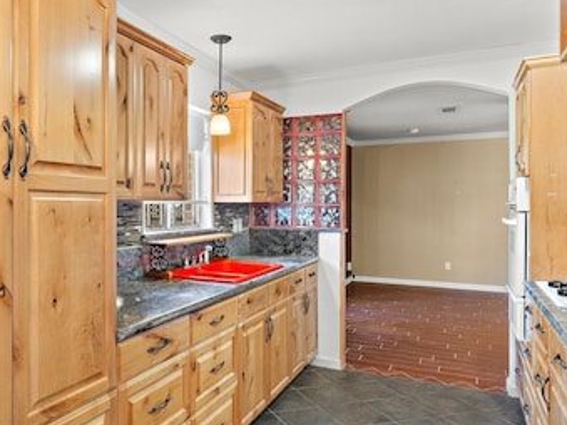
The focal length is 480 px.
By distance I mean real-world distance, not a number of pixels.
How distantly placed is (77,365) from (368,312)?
5567mm

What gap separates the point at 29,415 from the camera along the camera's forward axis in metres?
1.27

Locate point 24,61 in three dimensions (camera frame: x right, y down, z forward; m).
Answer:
(-0.72, -0.43, 1.24)

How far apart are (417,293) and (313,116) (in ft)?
15.0

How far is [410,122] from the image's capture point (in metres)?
7.50

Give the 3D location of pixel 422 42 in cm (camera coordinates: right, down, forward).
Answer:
(99, -127, 390)

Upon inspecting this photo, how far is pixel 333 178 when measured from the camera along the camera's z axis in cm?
452

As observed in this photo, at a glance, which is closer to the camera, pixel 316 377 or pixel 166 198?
pixel 166 198

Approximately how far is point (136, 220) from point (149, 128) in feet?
2.50

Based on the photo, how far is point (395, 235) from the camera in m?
9.07

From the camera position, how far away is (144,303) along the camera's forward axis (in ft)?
7.23

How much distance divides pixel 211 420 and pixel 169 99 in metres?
1.75

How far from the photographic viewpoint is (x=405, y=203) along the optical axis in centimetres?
901

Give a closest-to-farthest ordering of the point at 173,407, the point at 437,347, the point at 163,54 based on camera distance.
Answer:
the point at 173,407 < the point at 163,54 < the point at 437,347

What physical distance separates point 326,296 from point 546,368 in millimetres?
2126

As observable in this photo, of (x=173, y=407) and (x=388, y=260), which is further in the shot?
(x=388, y=260)

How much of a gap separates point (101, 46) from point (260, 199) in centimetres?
259

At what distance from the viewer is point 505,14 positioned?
136 inches

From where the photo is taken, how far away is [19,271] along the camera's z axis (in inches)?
48.4

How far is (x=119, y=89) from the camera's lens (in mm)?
2175

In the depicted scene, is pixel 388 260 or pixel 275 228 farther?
pixel 388 260

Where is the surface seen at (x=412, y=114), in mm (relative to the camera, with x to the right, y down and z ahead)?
(1608, -1283, 6829)

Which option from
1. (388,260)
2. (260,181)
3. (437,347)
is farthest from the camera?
(388,260)
